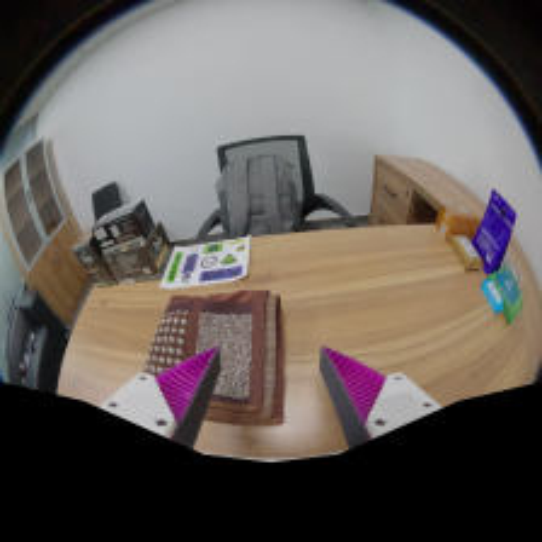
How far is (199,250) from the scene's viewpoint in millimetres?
475

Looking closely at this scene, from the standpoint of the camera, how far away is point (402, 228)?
1.472ft

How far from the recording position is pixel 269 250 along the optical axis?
1.446ft

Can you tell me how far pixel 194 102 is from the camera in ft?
3.319

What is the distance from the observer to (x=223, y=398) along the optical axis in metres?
0.208

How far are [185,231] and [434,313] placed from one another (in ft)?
5.926

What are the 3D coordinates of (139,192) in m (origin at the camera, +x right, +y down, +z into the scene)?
(-1.081, -0.636, 1.396)

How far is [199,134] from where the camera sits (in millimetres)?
1183

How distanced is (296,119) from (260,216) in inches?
36.06

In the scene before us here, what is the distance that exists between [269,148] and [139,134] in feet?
3.615

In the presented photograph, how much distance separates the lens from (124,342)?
0.307m

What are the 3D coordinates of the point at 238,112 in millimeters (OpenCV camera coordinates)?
(-220, -1052, 1108)

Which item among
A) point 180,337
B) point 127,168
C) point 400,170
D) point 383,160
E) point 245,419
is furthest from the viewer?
point 127,168

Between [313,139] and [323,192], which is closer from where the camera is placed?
[313,139]

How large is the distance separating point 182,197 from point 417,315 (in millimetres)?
1666

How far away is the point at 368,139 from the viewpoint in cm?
124.4

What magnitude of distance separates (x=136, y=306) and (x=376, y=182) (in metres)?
1.286

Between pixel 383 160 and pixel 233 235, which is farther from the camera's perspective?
pixel 383 160

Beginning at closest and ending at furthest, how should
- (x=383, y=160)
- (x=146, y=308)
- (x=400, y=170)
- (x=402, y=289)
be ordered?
(x=402, y=289)
(x=146, y=308)
(x=400, y=170)
(x=383, y=160)

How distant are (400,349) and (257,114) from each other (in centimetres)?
148.0

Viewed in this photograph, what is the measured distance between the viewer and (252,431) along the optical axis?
0.658 ft

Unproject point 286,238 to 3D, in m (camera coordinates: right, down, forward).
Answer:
(0.034, -0.070, 0.464)

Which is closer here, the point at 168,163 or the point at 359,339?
the point at 359,339
